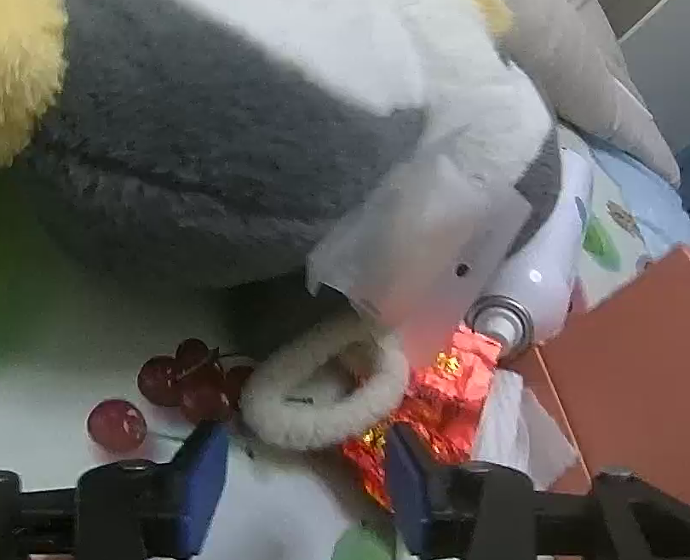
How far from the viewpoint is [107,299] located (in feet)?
0.673

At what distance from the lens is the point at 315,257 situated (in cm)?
17.4

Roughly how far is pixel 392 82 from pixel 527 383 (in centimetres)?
16.3

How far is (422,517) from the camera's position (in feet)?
0.340

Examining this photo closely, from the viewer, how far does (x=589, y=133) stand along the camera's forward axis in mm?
710

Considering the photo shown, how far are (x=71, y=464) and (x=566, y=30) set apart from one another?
61.0 centimetres

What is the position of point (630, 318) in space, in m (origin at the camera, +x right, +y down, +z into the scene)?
(0.129, 0.017, 0.267)

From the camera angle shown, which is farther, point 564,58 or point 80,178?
point 564,58

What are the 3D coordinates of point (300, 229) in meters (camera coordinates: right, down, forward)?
(-0.012, -0.013, 0.168)

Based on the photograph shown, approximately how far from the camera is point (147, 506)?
0.091 meters

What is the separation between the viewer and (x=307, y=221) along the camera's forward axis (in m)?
0.168

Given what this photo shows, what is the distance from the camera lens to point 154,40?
134 mm

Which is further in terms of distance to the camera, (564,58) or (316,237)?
(564,58)

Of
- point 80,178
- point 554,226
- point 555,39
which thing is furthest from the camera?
point 555,39

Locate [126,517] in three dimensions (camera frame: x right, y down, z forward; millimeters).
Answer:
(-31, 34, 83)

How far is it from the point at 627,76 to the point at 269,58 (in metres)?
1.137

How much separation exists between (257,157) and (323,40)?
5.0 centimetres

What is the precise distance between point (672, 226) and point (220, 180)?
0.790 meters

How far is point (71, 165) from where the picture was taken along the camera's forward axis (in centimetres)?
12.5

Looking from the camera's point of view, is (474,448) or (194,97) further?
(474,448)

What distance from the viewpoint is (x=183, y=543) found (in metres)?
0.093

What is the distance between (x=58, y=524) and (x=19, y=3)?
0.334 feet

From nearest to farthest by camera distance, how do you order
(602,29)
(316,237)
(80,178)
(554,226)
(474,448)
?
(80,178), (316,237), (474,448), (554,226), (602,29)
